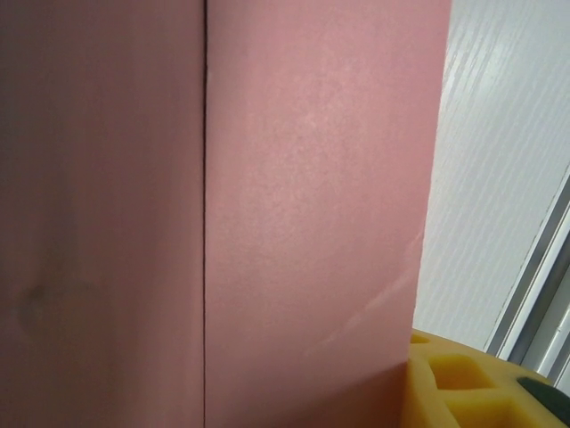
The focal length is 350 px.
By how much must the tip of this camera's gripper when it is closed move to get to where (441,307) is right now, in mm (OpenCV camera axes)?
(80, 14, 87)

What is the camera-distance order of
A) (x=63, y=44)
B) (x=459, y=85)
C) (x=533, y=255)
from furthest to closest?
(x=533, y=255)
(x=459, y=85)
(x=63, y=44)

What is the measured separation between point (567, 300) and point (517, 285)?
3.4 cm

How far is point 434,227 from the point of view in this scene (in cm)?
17.0

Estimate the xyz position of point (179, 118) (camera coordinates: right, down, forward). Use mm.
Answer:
(-15, -14, 52)

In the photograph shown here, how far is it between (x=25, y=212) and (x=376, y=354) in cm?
6.3

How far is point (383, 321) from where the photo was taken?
64 millimetres

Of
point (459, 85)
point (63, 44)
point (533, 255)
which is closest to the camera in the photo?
point (63, 44)

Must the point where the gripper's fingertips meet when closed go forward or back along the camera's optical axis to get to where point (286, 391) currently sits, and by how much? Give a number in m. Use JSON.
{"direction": "back", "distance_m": 0.030}

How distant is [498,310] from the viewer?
0.611 ft

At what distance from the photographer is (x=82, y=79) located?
4.9 cm

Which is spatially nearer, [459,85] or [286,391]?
[286,391]

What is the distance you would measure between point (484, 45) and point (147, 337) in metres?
0.178

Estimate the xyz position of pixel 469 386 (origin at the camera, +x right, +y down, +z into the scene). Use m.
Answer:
(0.034, 0.031, 0.063)

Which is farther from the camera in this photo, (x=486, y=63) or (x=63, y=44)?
(x=486, y=63)

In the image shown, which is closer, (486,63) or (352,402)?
(352,402)

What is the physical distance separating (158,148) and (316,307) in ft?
0.122

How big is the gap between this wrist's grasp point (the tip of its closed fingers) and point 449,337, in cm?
13.0

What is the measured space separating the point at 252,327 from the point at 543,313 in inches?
8.01

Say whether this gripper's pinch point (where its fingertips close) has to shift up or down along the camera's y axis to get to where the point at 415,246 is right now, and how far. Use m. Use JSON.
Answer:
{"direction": "up", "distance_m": 0.029}

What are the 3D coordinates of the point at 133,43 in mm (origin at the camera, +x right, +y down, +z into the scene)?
(-21, -24, 49)

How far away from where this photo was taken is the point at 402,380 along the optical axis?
66 mm

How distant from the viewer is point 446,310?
181mm

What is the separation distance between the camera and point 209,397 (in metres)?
0.061

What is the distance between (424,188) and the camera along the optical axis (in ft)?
0.201

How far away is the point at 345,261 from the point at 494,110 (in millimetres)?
147

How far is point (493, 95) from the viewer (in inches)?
6.34
